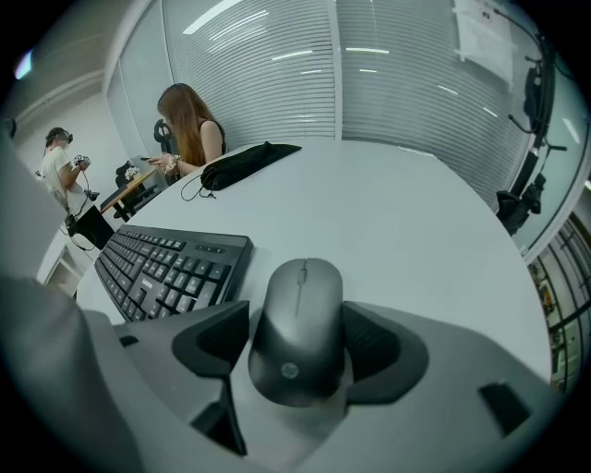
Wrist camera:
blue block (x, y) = no blue block in this image
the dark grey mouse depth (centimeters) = 7.3
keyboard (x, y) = (171, 268)
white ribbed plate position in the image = can't see any white ribbed plate
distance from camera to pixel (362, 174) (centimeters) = 27.3
